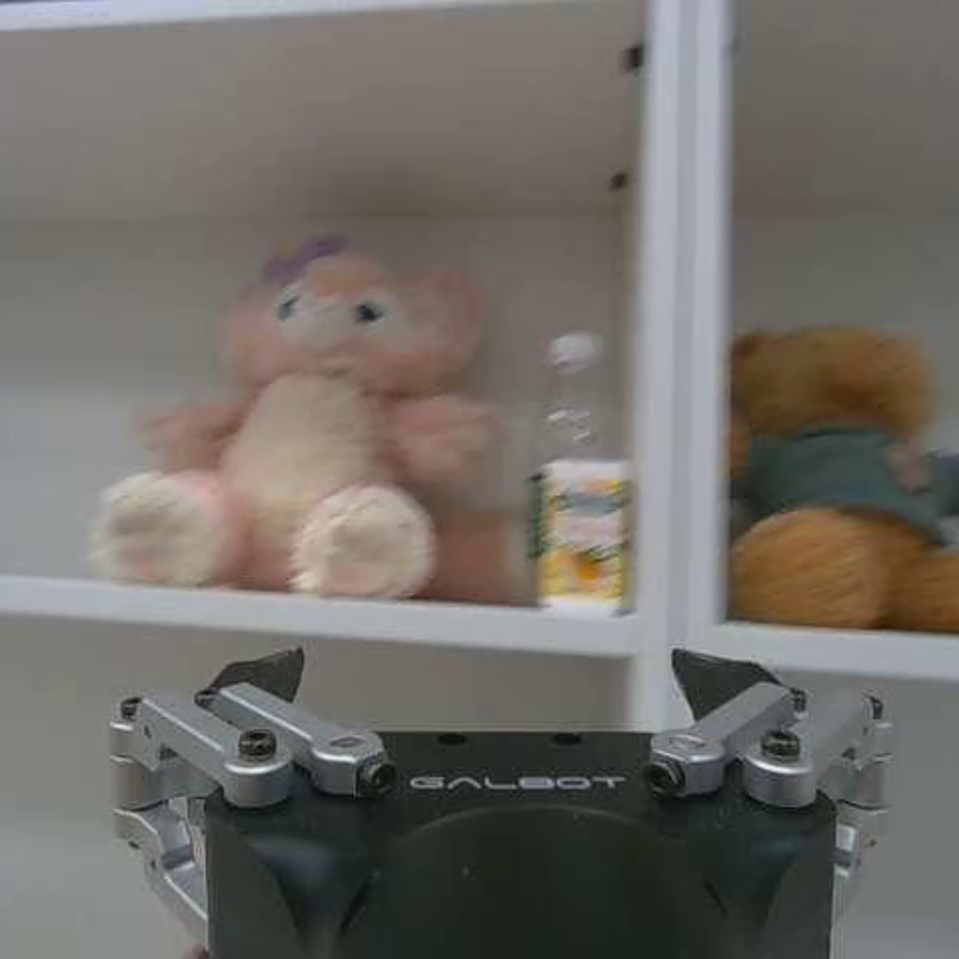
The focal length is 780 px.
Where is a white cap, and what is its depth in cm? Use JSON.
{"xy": [574, 348], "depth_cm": 51.4}
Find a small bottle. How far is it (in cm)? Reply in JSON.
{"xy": [578, 510], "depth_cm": 41.2}
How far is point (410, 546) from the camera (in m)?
0.420
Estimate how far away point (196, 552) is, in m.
0.432
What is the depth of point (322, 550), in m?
0.420
